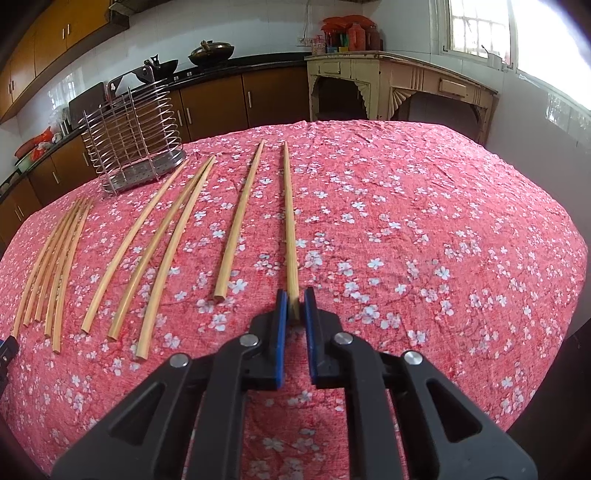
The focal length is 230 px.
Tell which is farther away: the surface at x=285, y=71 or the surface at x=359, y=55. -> the surface at x=285, y=71
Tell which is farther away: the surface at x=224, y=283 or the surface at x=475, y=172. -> the surface at x=475, y=172
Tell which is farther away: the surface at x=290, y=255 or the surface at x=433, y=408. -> the surface at x=290, y=255
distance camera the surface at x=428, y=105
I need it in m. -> roughly 0.991 metres
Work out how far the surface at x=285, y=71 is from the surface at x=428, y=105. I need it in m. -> roughly 0.880 metres
